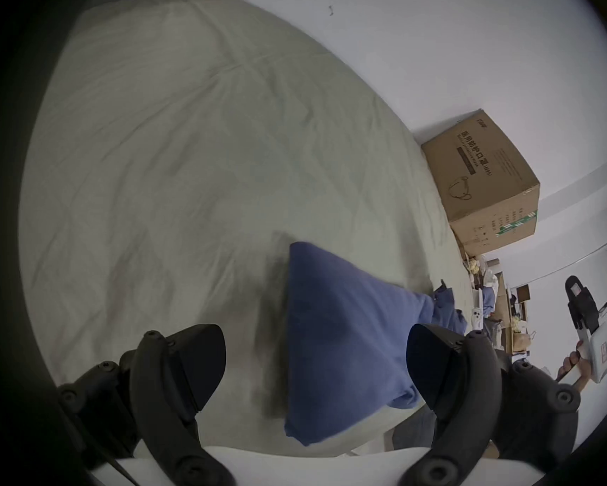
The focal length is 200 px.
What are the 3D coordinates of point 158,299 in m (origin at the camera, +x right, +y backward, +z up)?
(-0.083, -0.092, -0.033)

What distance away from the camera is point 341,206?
22.7 cm

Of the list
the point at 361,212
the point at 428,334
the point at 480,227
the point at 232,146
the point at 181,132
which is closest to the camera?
the point at 428,334

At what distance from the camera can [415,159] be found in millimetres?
663

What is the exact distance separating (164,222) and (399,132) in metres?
0.86

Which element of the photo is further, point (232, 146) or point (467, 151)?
point (467, 151)

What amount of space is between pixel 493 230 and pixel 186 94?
48.50 inches

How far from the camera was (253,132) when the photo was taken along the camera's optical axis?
0.18 m

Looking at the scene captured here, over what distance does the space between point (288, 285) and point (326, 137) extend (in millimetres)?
220

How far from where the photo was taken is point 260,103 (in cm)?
19.7

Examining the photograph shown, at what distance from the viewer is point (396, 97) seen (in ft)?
2.57

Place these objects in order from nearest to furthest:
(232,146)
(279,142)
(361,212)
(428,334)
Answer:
(428,334), (232,146), (279,142), (361,212)

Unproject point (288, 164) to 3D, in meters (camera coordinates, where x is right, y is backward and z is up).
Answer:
(-0.016, -0.194, 0.081)

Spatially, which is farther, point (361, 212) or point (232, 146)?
point (361, 212)

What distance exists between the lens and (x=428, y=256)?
376 mm

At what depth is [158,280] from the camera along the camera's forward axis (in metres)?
0.10

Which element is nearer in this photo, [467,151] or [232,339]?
[232,339]

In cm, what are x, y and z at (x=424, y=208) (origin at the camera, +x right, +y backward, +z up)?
(33.3, -47.7, 9.2)

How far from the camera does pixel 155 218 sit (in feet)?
0.34

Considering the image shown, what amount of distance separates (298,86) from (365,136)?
17.4cm

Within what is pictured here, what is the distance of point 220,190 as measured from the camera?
0.14m

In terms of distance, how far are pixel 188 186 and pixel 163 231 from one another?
0.04 metres

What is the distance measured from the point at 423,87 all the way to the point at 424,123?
9.16 inches
